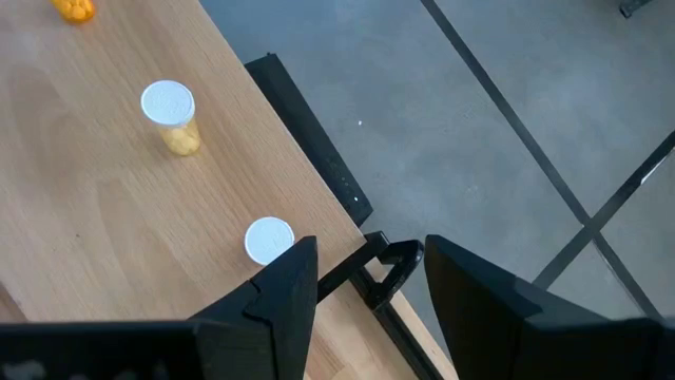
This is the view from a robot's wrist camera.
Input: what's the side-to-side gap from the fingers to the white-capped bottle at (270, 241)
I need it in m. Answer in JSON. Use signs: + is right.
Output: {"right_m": -0.050}
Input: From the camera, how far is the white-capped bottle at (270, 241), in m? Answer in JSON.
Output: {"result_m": 0.184}
